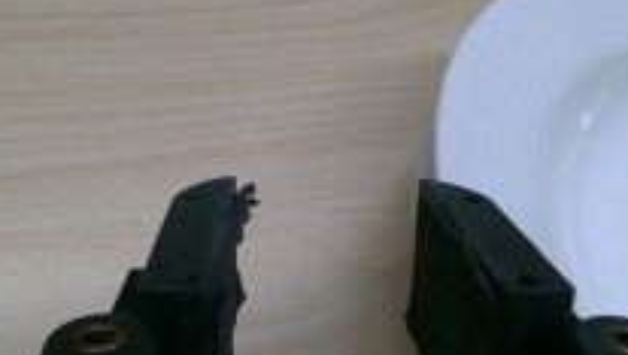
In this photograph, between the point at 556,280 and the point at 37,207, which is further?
the point at 37,207

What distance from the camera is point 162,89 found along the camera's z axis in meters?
0.217

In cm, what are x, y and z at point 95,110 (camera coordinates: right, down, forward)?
(-7.0, -2.1, 20.6)

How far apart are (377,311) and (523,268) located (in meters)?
0.107

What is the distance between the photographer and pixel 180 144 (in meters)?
0.205

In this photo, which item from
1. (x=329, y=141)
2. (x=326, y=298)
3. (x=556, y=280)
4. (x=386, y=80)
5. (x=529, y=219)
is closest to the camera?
(x=556, y=280)

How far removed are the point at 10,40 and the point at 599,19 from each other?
0.189 meters

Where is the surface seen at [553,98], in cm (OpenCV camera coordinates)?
(6.7, -2.2, 19.0)

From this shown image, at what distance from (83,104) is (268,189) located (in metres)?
0.065

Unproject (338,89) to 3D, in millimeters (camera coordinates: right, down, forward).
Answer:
(8, -31, 234)

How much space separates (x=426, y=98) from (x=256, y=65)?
6.2 centimetres

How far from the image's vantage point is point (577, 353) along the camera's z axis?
0.240 feet

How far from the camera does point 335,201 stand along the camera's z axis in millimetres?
205

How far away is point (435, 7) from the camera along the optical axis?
0.893 feet

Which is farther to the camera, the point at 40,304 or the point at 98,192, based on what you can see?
the point at 98,192

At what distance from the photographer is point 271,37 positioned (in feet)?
0.793

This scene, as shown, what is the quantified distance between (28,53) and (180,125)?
0.058 m

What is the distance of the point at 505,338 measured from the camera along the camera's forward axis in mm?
79

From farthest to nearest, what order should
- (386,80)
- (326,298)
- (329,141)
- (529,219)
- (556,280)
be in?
1. (386,80)
2. (329,141)
3. (326,298)
4. (529,219)
5. (556,280)

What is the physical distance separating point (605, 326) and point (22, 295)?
14.3 centimetres

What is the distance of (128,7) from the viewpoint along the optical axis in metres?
0.236

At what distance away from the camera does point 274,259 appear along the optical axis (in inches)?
7.43

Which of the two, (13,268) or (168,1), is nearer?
(13,268)
